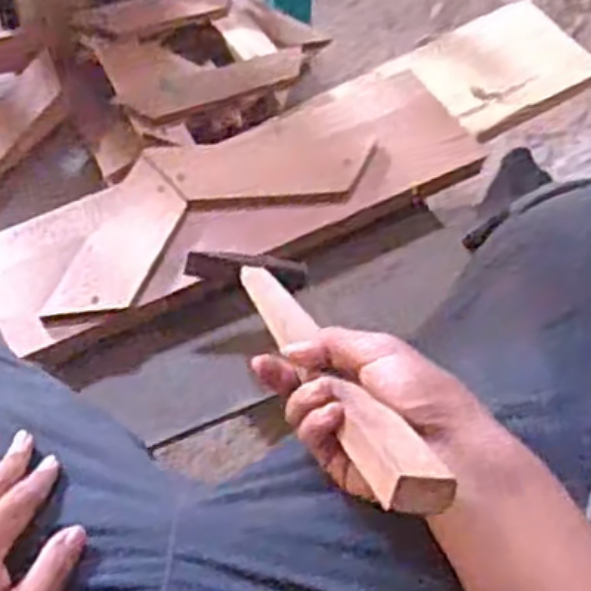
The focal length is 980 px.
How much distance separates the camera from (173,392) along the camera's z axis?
0.707m

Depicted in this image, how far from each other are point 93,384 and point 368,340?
24.5 cm

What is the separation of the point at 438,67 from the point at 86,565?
60.6 centimetres

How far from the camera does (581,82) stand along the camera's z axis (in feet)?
3.091

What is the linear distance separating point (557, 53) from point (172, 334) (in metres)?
0.456

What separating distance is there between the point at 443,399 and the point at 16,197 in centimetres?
44.6

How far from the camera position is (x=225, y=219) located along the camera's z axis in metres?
0.775

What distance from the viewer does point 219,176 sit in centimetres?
79.3

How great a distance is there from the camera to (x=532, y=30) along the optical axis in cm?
95.9

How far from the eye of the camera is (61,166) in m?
0.844

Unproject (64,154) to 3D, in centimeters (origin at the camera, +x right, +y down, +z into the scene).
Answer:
(-20.1, -12.2, 84.5)

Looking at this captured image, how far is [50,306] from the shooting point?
0.704 meters

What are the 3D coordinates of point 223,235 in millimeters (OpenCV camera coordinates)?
(-57, -45, 765)

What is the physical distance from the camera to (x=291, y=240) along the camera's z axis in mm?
776

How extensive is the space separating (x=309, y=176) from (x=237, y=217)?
0.073m

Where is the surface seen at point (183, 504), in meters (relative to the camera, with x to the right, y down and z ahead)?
(-0.063, 0.119, 0.546)

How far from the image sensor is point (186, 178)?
783mm
